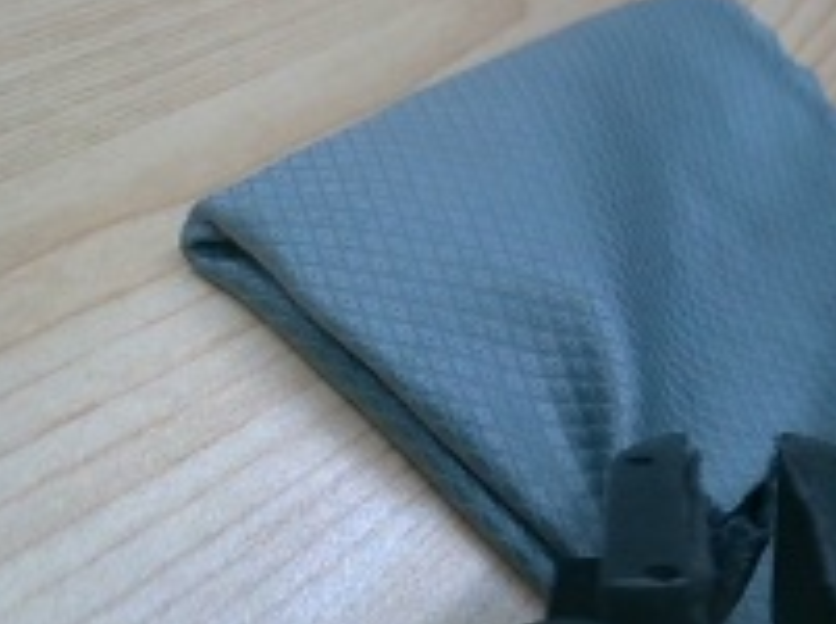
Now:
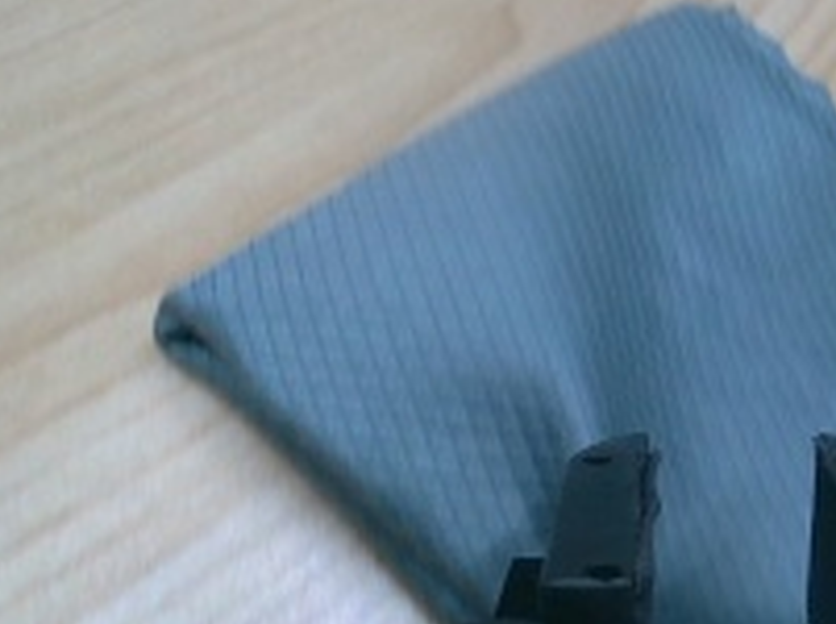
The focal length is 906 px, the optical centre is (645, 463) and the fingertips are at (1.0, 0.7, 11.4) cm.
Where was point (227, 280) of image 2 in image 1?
[266, 188]
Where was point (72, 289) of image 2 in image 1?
[88, 198]
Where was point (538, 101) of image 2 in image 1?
[563, 53]
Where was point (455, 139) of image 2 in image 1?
[487, 77]
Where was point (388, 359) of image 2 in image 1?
[432, 270]
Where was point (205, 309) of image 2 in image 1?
[245, 214]
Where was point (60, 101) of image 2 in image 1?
[69, 23]
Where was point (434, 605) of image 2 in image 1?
[467, 506]
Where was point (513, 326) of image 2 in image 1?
[552, 246]
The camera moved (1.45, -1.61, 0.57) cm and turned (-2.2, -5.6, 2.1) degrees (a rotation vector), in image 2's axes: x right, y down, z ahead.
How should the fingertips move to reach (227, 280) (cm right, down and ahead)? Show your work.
In image 1: (266, 188)
Lens distortion: small
With the camera's turn undone = (266, 188) rotated by (2.2, 5.6, -2.1) degrees = (352, 172)
Parallax in x = 352 - 227 = 125 px
Pixels from centre = 352 - 645 = -293 px
Depth = (focal length · move right - pixels from centre · move ahead) / parallax = (906 · 1.45 - (-293) · 0.57) / 125 = (1313.7 - (-167.01)) / 125 = 1480.71 / 125 = 11.8 cm
Right of the camera = (x - centre x) · depth / focal length = (227 - 645) · 11.8 / 906 = -5.4 cm
Down from the camera = (y - centre y) · depth / focal length = (280 - 463) · 11.8 / 906 = -2.4 cm
From the fingertips = (right, down, depth) - fingertips = (-5.4, -2.4, 11.8) - (1.0, 0.7, 11.4) = (-6.4, -3.1, 0.4) cm
Would the fingertips close on that exact spot? no
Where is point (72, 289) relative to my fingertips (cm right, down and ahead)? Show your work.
In image 1: (88, 198)
Lens distortion: small
With the camera's turn undone = (88, 198) rotated by (2.2, 5.6, -2.1) degrees = (189, 193)
Parallax in x = 189 - 72 = 117 px
Pixels from centre = 189 - 645 = -456 px
Depth = (focal length · move right - pixels from centre · move ahead) / parallax = (906 · 1.45 - (-456) · 0.57) / 117 = (1313.7 - (-259.92)) / 117 = 1573.62 / 117 = 13.4 cm
Right of the camera = (x - centre x) · depth / focal length = (72 - 645) · 13.4 / 906 = -8.5 cm
Down from the camera = (y - centre y) · depth / focal length = (289 - 463) · 13.4 / 906 = -2.6 cm
From the fingertips = (right, down, depth) - fingertips = (-8.5, -2.6, 13.4) - (1.0, 0.7, 11.4) = (-9.5, -3.3, 2.0) cm
Would the fingertips close on that exact spot? no
